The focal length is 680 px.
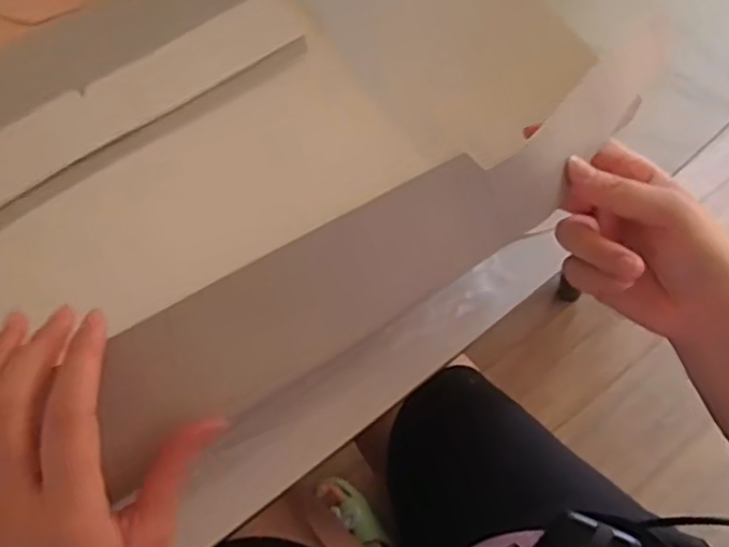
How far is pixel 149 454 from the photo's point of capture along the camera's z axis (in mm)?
321

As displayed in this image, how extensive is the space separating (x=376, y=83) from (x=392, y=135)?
39mm

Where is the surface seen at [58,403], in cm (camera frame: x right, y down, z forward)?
(-12.1, 5.0, 28.5)

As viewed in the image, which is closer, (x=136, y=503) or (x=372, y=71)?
(x=136, y=503)

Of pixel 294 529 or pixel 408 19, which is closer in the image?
pixel 408 19

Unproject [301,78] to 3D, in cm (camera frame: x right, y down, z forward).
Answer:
(-4.4, -13.7, 46.3)

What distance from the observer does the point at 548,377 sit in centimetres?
114.5

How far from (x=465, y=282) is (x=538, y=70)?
5.84 inches

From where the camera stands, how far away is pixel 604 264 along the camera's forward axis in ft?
1.112

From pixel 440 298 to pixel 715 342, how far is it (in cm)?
15.5

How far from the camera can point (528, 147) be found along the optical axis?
33.2 centimetres

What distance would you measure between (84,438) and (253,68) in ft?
0.916

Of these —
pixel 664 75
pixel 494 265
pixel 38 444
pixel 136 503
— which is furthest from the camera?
pixel 664 75

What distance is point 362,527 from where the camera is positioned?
1013mm

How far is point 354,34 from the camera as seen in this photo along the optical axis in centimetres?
45.8

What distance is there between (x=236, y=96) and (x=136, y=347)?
222 mm

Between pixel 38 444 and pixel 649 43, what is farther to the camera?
pixel 649 43

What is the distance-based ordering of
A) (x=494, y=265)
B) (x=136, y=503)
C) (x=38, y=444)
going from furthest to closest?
(x=494, y=265) → (x=136, y=503) → (x=38, y=444)

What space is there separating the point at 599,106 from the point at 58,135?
0.343 metres

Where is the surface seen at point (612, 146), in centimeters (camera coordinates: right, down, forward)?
(14.2, -7.3, 37.3)

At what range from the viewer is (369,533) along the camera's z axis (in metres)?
1.013

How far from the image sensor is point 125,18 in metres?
0.482

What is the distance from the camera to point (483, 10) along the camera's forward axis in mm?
433
